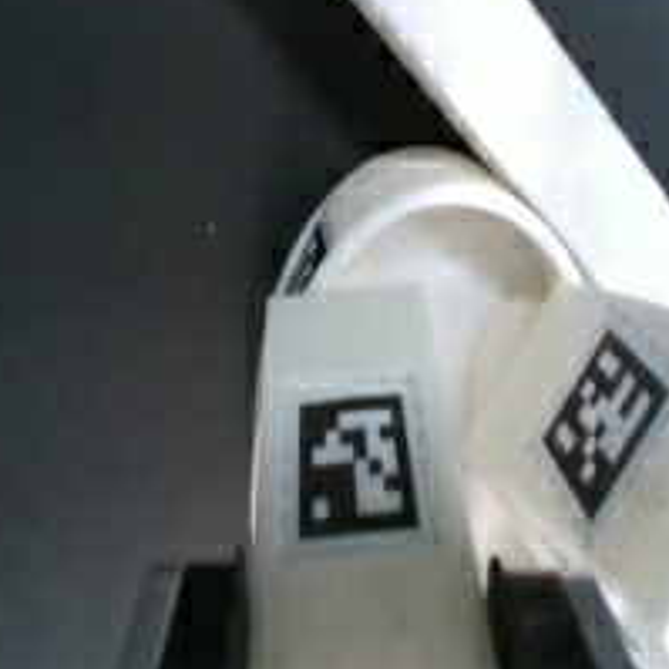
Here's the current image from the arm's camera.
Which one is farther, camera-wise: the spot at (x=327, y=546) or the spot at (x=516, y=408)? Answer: It would be the spot at (x=516, y=408).
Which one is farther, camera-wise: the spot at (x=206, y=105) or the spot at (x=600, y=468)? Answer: It would be the spot at (x=206, y=105).
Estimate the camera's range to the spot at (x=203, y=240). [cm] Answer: 15.6 cm, roughly.
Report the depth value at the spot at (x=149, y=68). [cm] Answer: Its depth is about 14.5 cm.
